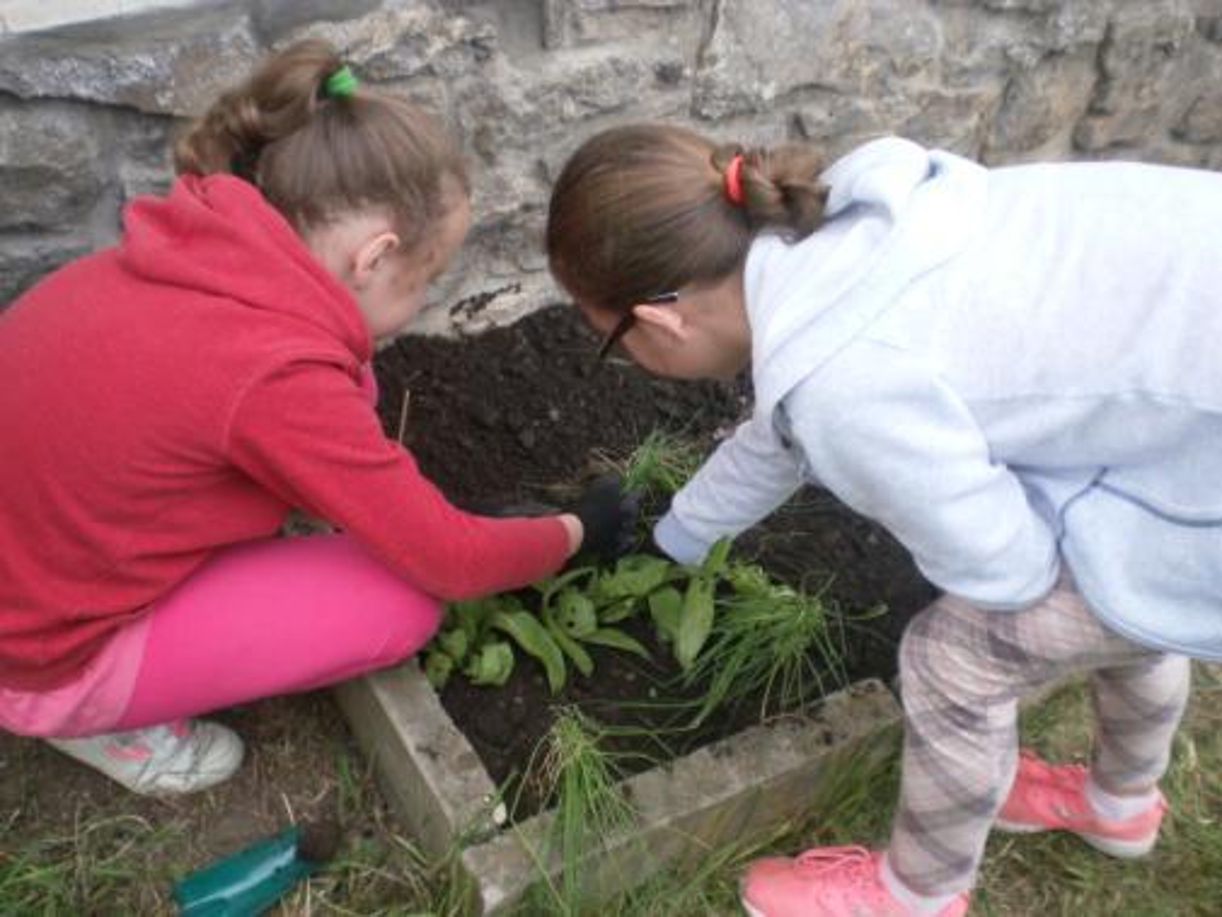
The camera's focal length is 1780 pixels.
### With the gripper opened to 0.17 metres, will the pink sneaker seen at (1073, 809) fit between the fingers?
Yes.

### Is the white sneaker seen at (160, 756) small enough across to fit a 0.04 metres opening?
No.

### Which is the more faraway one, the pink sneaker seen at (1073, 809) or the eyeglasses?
pink sneaker

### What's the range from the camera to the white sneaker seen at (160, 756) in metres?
2.06

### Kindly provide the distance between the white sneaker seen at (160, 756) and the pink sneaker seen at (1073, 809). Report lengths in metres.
1.09

